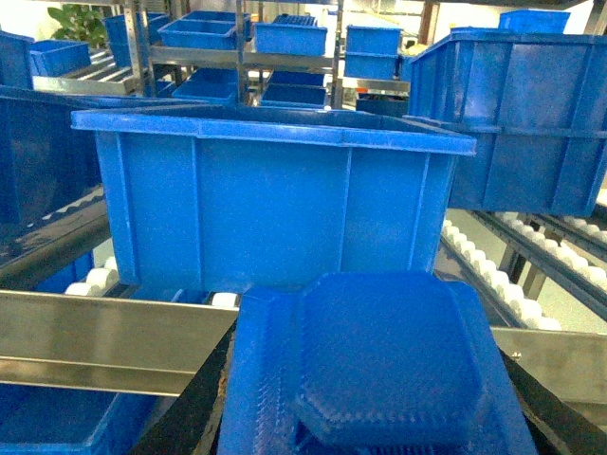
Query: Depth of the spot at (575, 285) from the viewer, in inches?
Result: Roughly 21.2in.
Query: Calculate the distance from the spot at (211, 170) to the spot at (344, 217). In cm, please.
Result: Roughly 12.7cm.
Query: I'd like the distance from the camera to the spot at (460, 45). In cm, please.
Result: Roughly 68.5cm.
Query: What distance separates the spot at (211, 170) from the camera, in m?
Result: Roughly 0.341m.
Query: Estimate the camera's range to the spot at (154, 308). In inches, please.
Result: Roughly 13.0in.
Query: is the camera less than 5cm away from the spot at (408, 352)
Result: No.
